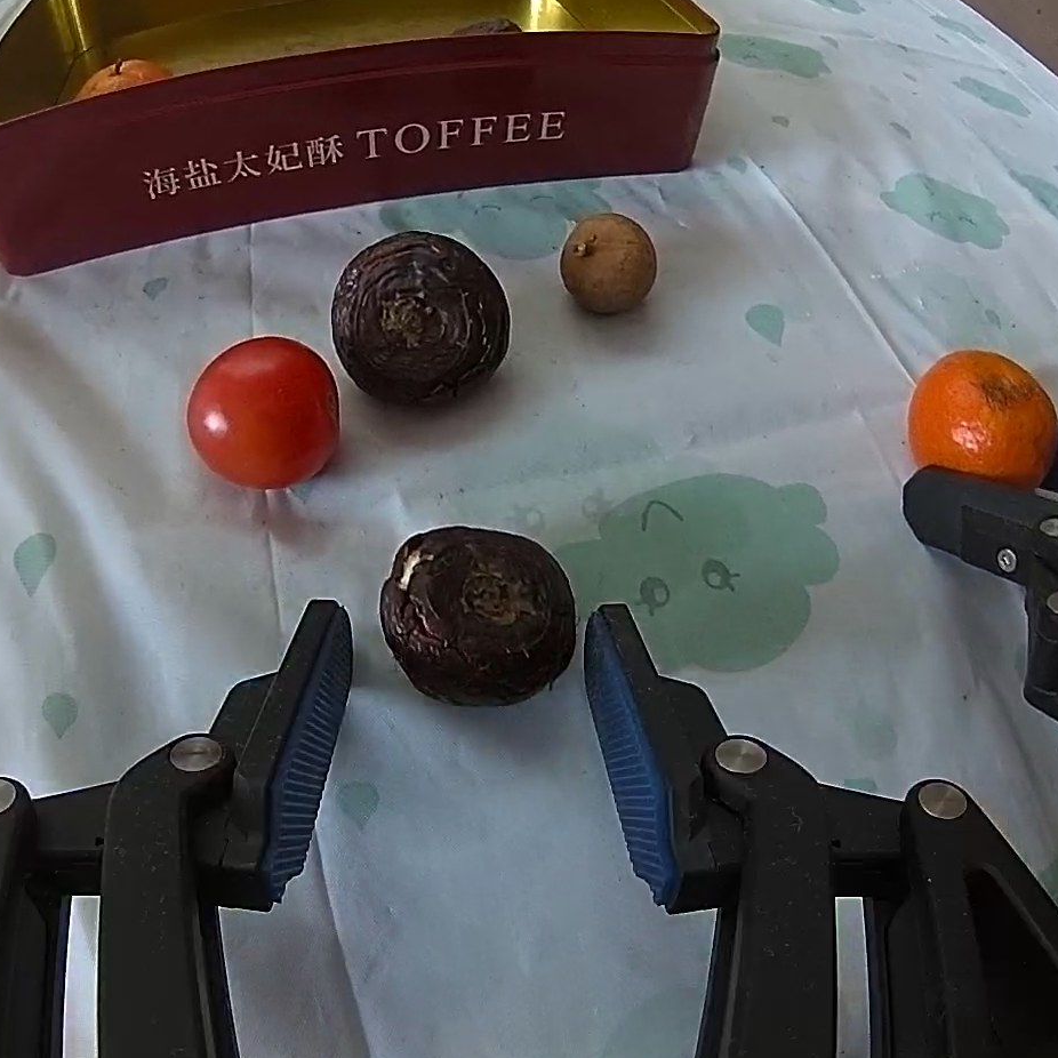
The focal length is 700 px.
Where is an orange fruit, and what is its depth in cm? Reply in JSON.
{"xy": [984, 419], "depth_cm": 12.8}
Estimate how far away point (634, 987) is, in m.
0.092
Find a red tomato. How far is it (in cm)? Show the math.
Position in the image: (266, 399)
Endpoints: (186, 413), (337, 413)
Size in pixels = 337 - 186 = 151 px
Physical size ≈ 3.0 cm
Distance = focal length * physical size / size in pixels = 700 * 3.0 / 151 = 13.9 cm
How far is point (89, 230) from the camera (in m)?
0.178
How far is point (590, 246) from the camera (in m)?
0.163
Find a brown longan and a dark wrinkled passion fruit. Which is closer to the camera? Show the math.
Brown longan: pixel (609, 259), depth ≈ 16.2 cm
Dark wrinkled passion fruit: pixel (475, 610), depth ≈ 10.9 cm
Depths: 10.9 < 16.2
Closer to the camera: dark wrinkled passion fruit
